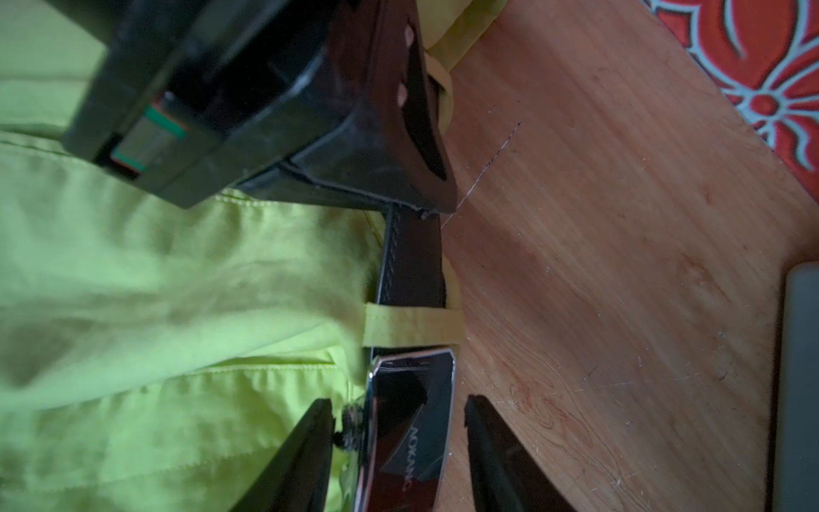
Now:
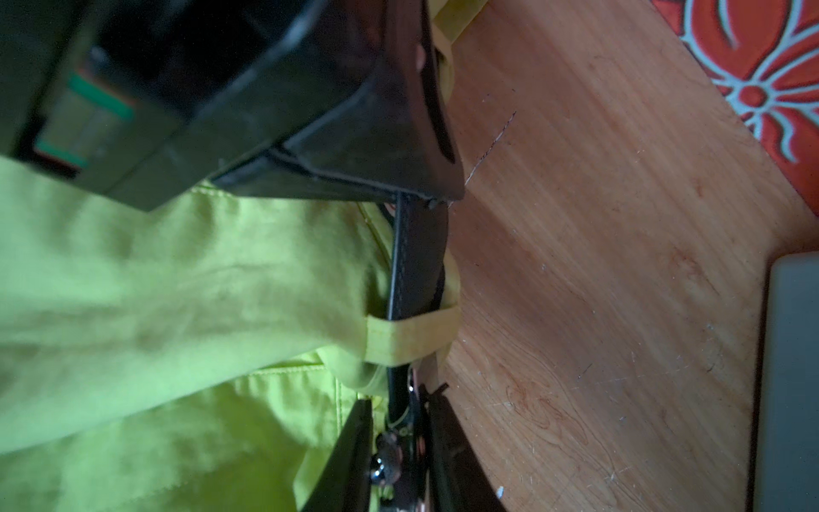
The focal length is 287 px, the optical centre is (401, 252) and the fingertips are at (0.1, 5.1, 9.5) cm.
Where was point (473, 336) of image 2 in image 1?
[477, 334]
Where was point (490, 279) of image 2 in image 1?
[494, 280]
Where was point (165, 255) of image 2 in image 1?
[198, 253]
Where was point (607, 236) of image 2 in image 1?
[612, 241]
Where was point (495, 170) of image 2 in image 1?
[500, 176]
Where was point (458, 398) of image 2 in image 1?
[462, 394]
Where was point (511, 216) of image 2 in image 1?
[516, 220]
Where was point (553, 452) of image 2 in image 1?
[557, 453]
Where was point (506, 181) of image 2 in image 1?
[511, 187]
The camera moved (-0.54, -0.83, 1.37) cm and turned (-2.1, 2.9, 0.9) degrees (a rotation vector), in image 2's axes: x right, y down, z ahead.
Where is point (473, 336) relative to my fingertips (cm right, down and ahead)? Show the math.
Match in image 1: (477, 334)
Lens distortion: small
Without the rotation = (477, 334) rotated by (2.1, -2.9, -0.9) degrees = (462, 321)
Shift in y = 321 − 336 = -15 px
Pixels from centre = 321 − 252 = 69 px
Depth = (focal length × move down − pixels from centre × move ahead) ÷ shift = (287 × (-0.83) − 69 × 1.37) ÷ (-15) = (-238.21 − 94.53) ÷ (-15) = -332.74 ÷ (-15) = 22.2 cm
Right of the camera ≈ 5.5 cm
Down from the camera ≈ 6.0 cm
From the fingertips = (right, down, depth) − fingertips = (5.5, 6.0, 22.2) − (0.1, 5.1, 9.5) = (5.4, 0.9, 12.7) cm
Between the fingers? no
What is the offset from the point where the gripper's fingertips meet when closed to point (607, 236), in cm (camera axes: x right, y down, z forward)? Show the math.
Match in image 1: (612, 241)
Lens distortion: small
Without the rotation = (612, 241) rotated by (2.1, -2.9, -0.9) degrees = (591, 228)
Shift in x = 591 − 607 = -16 px
Pixels from centre = 591 − 401 = 190 px
Depth = (focal length × move right − pixels from centre × move ahead) ÷ shift = (287 × (-0.54) − 190 × 1.37) ÷ (-16) = (-154.98 − 260.3) ÷ (-16) = -415.28 ÷ (-16) = 26.0 cm
Right of the camera = (x − centre x) × depth ÷ focal length = (607 − 401) × 26.0 ÷ 287 = 18.7 cm
Down from the camera = (y − centre y) × depth ÷ focal length = (236 − 252) × 26.0 ÷ 287 = -1.4 cm
From the fingertips = (right, down, depth) − fingertips = (18.7, -1.4, 26.0) − (0.1, 5.1, 9.5) = (18.6, -6.5, 16.5) cm
Between the fingers? no
